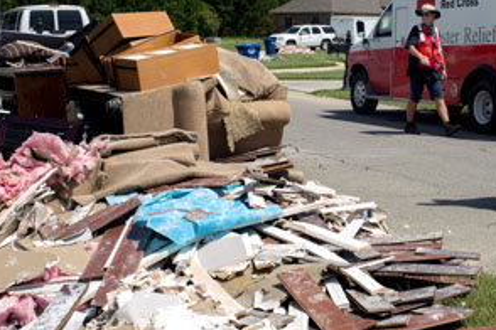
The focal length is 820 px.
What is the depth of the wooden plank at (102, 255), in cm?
506.6
